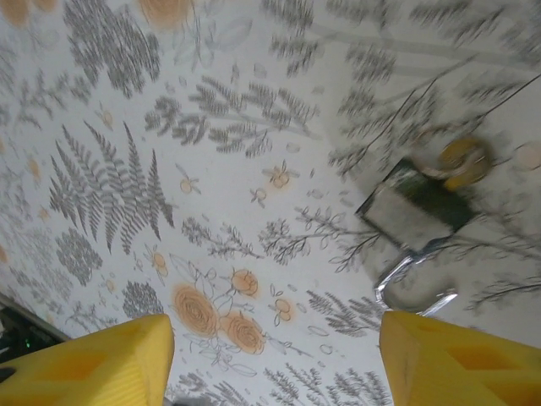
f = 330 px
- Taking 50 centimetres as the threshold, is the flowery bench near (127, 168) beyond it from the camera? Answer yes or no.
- No
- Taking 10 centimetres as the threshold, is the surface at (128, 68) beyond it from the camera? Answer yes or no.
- Yes
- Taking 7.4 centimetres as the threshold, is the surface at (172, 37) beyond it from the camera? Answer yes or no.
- Yes
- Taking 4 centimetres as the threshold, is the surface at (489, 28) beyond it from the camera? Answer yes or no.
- Yes
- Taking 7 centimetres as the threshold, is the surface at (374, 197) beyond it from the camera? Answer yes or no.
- Yes
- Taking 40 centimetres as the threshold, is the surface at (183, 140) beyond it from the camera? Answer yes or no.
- No
